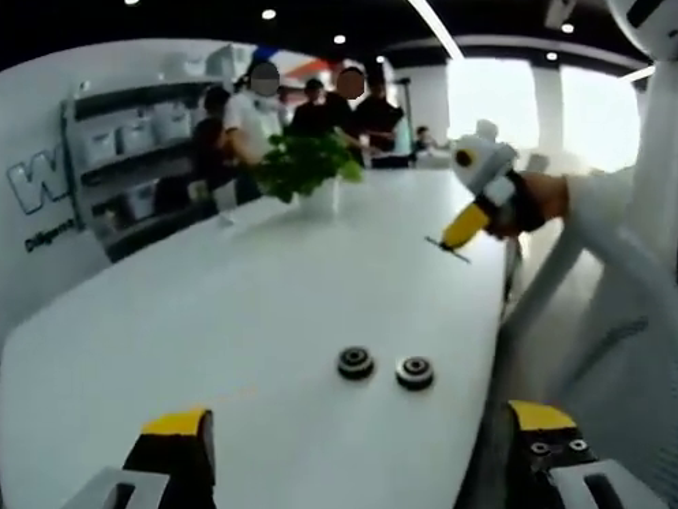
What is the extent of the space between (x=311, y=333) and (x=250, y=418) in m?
0.159

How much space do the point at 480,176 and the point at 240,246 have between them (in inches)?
26.69

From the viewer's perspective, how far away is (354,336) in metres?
0.385

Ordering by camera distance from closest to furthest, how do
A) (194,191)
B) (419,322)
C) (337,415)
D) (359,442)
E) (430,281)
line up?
(359,442), (337,415), (419,322), (430,281), (194,191)

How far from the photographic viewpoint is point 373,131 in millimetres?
2139

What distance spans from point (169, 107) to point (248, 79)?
1.277m

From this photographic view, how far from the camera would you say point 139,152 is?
1677 mm

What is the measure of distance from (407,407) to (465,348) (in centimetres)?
12.0

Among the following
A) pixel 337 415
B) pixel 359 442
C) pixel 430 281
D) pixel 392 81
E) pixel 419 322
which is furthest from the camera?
pixel 392 81

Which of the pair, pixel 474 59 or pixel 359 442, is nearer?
pixel 359 442

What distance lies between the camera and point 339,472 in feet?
0.661

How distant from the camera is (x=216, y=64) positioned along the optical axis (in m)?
2.116

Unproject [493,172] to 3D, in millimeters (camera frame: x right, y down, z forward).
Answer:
(175, -97, 291)

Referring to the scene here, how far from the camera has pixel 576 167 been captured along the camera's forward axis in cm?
366.0

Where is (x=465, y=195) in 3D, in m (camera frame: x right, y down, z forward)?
(0.521, -0.250, 1.103)

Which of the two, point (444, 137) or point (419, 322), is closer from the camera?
point (419, 322)

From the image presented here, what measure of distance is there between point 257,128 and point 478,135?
1582mm

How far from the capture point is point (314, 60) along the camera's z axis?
3.693 m

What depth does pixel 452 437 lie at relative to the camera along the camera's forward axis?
8.59 inches

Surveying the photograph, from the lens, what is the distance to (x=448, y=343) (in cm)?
34.5

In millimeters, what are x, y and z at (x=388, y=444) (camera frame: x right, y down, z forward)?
(44, 176, 225)

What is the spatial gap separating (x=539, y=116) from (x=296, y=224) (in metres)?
5.183

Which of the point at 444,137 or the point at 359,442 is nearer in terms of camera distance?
the point at 359,442
